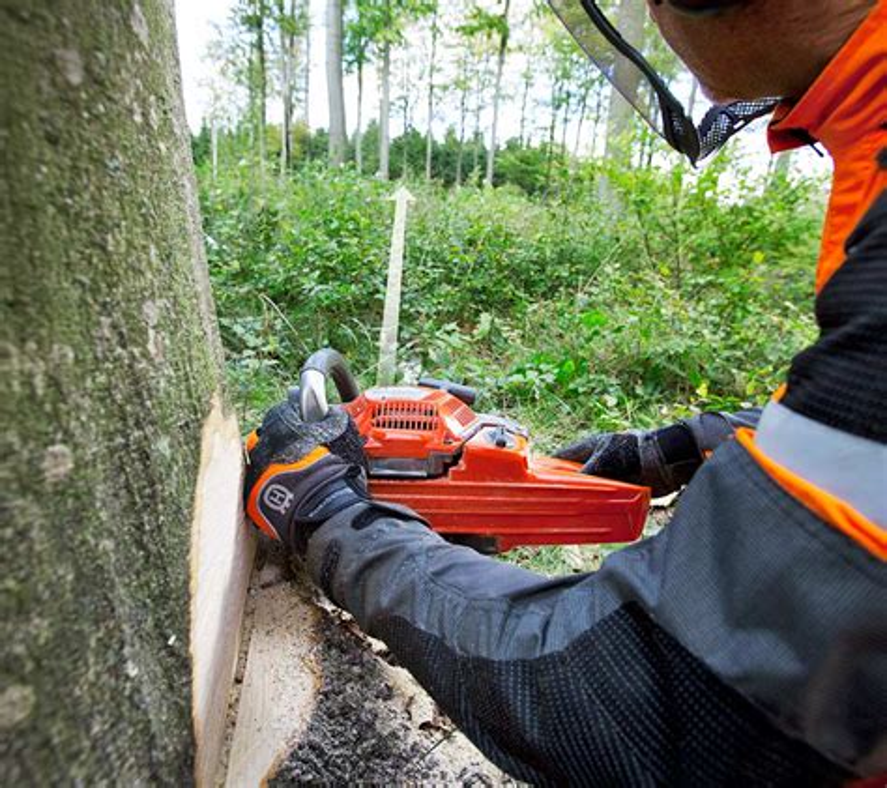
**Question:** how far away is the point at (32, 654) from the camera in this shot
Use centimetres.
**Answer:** 47.9 cm

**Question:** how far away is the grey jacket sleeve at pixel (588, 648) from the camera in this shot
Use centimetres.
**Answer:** 61.9 cm

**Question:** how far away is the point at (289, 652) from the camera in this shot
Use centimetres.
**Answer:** 83.3 cm

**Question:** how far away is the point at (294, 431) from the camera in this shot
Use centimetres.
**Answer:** 88.2 cm

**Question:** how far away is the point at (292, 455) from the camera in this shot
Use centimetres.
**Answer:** 86.4 cm

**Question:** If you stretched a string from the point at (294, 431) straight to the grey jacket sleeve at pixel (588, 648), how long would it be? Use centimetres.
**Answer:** 41.7 cm

